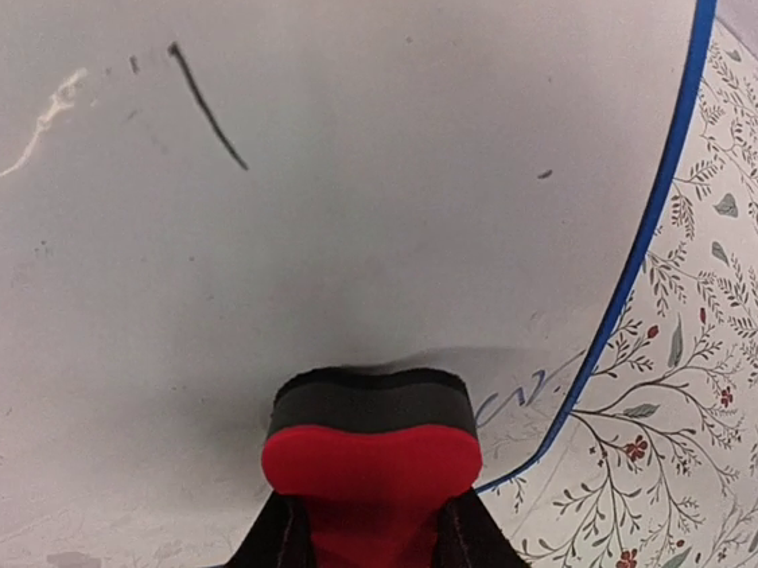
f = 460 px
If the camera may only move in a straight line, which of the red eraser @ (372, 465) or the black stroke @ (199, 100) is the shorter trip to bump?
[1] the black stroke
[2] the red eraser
1
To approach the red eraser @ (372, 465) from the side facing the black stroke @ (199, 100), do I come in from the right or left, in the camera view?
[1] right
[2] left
2
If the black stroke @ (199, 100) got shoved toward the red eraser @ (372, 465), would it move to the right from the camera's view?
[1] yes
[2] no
1
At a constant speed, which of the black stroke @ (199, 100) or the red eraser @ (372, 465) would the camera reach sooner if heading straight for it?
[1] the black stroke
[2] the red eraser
1
